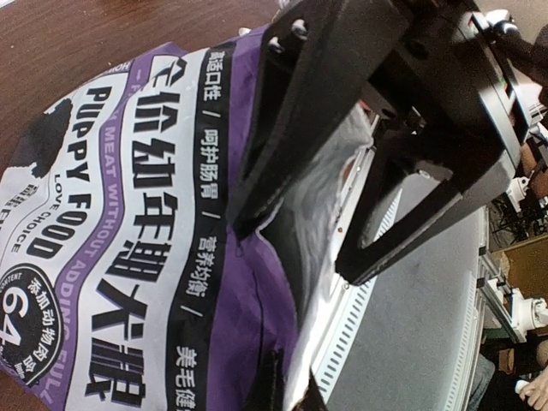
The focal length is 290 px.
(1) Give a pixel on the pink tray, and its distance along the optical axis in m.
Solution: Not found.
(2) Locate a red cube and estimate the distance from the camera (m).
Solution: Not in frame.
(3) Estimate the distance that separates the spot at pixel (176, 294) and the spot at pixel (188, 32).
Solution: 0.503 m.
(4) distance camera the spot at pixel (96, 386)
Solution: 0.083 m.
